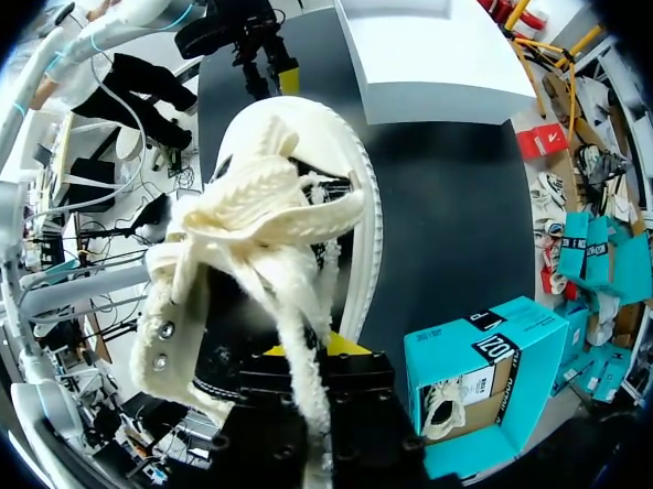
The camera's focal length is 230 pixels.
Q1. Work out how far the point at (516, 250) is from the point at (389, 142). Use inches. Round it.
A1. Just about 13 inches.

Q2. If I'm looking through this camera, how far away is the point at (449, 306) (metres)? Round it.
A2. About 0.38 metres.

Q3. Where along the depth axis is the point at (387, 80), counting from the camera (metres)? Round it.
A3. 0.24 metres.

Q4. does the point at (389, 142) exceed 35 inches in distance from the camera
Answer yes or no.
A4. no

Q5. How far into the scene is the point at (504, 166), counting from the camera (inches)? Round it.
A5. Estimated at 13 inches.

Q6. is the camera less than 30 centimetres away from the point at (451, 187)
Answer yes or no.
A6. no

